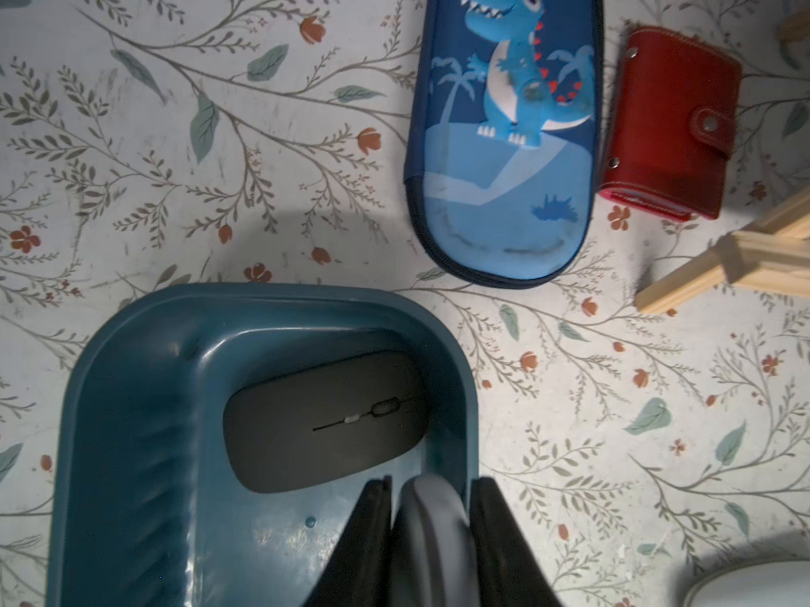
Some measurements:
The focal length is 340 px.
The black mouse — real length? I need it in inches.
About 4.4 inches

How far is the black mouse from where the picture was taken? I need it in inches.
About 7.3 inches

